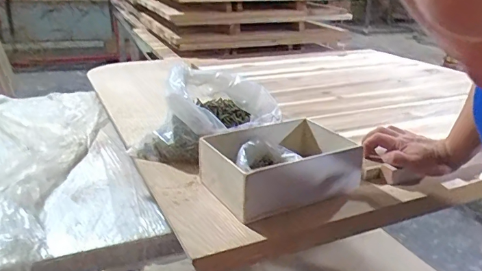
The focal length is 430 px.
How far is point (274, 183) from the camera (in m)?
0.592
